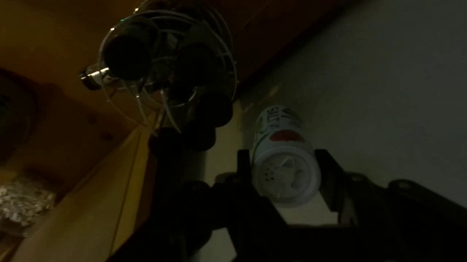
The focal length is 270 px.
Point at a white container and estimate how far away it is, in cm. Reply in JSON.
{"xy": [286, 167], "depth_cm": 15.6}
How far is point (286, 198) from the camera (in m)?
0.160
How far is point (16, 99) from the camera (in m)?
0.510
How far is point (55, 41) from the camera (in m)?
0.484
